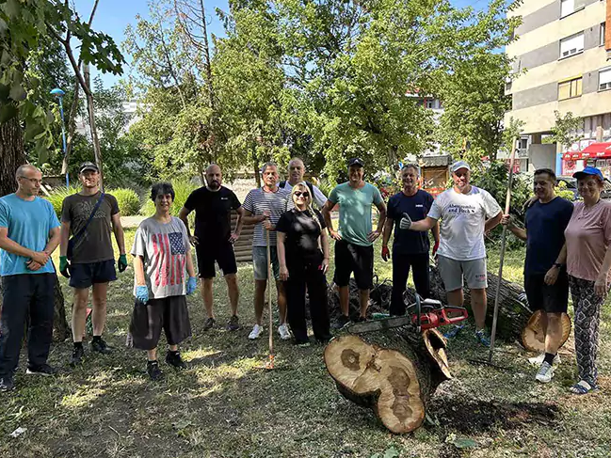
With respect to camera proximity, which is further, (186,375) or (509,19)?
(509,19)

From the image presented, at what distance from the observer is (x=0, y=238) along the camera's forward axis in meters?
3.84

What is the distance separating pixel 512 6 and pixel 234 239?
647 inches

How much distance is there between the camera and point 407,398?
3256mm

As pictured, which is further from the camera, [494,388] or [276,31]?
[276,31]

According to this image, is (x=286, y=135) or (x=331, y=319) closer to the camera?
(x=331, y=319)

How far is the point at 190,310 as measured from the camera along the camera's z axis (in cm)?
644

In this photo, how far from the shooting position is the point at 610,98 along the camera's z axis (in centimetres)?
2743

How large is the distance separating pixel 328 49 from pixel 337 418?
16.3 metres

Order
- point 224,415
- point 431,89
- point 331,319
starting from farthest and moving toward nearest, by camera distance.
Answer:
point 431,89
point 331,319
point 224,415

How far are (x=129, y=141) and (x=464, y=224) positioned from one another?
29394 millimetres

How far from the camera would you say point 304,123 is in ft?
54.6

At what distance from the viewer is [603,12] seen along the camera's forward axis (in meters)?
27.9

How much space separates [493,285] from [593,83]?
2944 cm

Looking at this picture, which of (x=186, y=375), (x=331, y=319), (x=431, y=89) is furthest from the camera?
(x=431, y=89)

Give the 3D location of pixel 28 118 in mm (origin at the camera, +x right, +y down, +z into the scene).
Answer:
(-1002, -399, 1684)

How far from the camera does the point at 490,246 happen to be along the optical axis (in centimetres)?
1031

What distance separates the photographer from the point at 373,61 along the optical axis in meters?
14.0

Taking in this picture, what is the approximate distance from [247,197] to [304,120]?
38.5ft

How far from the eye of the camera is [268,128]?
20557mm

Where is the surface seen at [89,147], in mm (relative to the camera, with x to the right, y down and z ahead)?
(-12471, -4738, 26930)

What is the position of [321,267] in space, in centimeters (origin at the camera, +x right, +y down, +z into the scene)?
(16, 40, 480)

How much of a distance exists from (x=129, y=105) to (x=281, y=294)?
4794 centimetres
